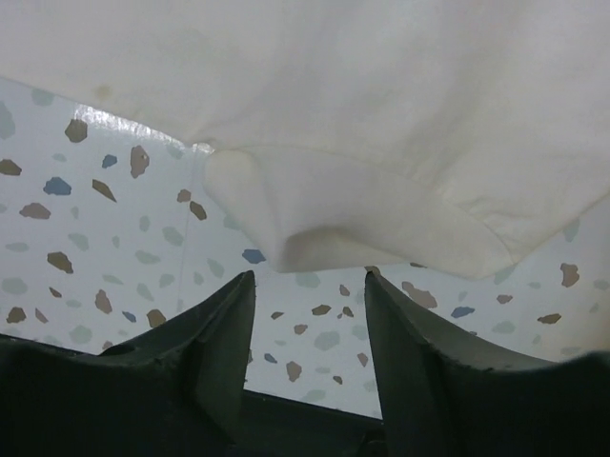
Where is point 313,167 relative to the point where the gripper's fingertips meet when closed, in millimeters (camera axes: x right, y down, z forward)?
(2, -58, 76)

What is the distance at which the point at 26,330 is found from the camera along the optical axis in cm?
29.0

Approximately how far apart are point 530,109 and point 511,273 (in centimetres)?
10.5

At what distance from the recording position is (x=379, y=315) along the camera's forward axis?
0.386 ft

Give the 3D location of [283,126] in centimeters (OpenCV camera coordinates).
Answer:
(-1.7, -6.2, 21.6)

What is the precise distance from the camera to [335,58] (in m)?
0.200

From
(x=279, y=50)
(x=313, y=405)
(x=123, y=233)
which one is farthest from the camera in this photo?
(x=313, y=405)

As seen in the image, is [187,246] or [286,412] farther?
[286,412]

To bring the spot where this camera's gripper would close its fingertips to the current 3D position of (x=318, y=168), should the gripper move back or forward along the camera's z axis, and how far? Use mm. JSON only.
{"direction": "forward", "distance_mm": 76}

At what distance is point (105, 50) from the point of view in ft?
0.668

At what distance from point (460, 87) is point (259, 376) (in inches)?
9.78

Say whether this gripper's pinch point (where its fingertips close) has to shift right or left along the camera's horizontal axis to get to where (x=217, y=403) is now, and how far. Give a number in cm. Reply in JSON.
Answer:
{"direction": "left", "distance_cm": 2.2}

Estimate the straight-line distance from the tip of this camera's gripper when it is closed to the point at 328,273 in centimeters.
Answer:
10.7

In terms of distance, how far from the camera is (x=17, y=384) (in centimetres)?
3.5

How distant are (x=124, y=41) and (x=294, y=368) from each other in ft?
0.806

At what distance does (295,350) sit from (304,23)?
0.219 metres

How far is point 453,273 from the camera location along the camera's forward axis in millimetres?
251

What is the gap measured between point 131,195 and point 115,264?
0.055 meters

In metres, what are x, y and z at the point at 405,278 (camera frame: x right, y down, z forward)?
(0.063, 0.030, 0.254)

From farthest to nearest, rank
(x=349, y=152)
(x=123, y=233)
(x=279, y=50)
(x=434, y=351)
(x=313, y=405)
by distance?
(x=313, y=405) → (x=123, y=233) → (x=349, y=152) → (x=279, y=50) → (x=434, y=351)

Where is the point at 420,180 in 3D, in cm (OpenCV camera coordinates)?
(6.5, -3.3, 22.5)

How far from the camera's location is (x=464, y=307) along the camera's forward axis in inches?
10.31

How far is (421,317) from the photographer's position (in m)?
0.096

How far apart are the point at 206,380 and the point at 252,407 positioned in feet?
0.833

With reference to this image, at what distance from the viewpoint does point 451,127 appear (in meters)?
0.212

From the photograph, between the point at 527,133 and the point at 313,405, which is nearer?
the point at 527,133

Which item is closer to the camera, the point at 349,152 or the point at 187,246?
the point at 349,152
